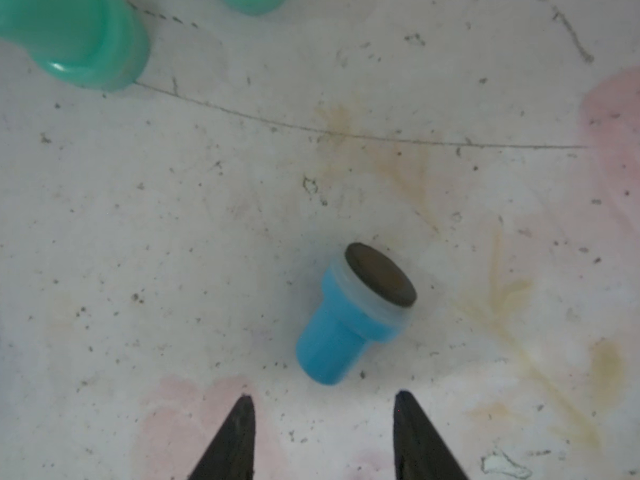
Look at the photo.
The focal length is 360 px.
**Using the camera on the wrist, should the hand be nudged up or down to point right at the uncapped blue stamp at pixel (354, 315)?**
Up

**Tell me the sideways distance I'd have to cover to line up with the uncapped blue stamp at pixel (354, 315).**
Right 0.8cm

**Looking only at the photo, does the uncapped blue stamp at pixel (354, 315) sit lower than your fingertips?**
No

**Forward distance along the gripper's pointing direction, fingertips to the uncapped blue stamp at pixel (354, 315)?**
Approx. 0.9cm

